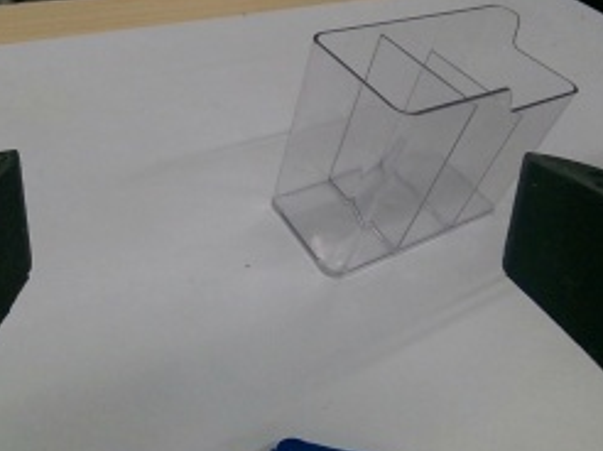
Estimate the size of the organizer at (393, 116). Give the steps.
Physical span ≈ 14.7 cm
Edges: (281, 176), (541, 63)
Span in the image = √((541 − 281)² + (176 − 63)²) = 283 px
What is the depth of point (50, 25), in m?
0.436
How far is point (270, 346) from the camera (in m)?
0.231
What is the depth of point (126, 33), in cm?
40.7
